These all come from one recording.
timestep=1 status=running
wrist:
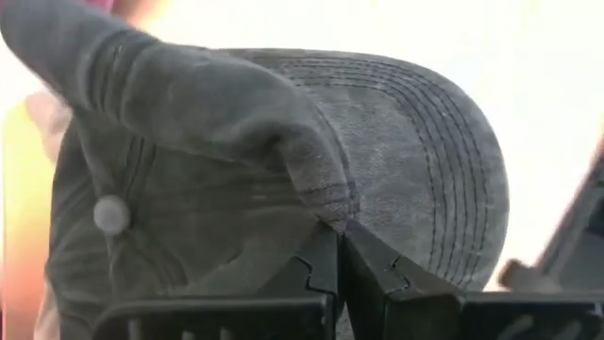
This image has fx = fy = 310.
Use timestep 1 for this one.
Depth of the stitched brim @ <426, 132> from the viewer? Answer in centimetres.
Close to 12.3 cm.
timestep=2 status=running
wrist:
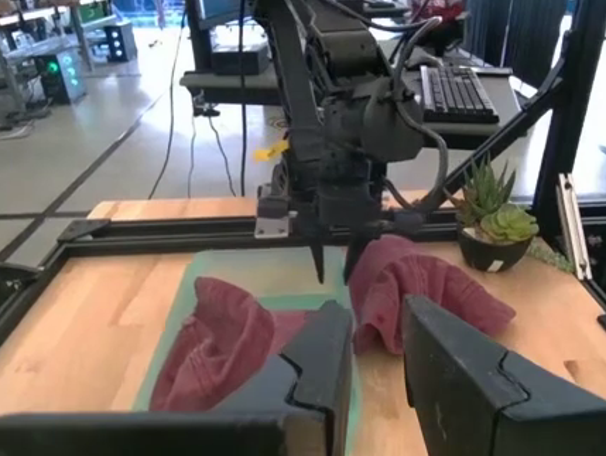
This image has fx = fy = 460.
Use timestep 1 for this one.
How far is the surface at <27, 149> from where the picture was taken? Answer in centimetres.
It's 24.9 cm away.
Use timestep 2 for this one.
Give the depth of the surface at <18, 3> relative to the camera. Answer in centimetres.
About 418.0 cm from the camera.
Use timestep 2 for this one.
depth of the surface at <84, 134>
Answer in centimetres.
Roughly 385.3 cm.
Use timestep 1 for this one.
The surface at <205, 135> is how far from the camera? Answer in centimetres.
About 10.4 cm.
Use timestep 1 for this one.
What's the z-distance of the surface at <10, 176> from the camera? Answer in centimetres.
About 24.8 cm from the camera.
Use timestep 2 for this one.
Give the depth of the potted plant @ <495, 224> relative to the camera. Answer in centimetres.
It's roughly 59.8 cm from the lens.
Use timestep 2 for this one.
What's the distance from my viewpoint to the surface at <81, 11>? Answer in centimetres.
Roughly 479.2 cm from the viewpoint.
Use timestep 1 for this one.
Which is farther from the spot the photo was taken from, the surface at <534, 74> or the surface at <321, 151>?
That would be the surface at <534, 74>.
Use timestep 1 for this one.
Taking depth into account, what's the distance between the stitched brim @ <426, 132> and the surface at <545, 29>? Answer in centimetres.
Just about 24.7 cm.
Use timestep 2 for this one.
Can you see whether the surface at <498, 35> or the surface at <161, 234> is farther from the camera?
I think the surface at <498, 35>.
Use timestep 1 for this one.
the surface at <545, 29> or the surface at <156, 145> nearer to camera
I'd say the surface at <156, 145>.
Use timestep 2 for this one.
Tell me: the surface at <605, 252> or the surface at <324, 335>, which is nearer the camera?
The nearer one is the surface at <324, 335>.
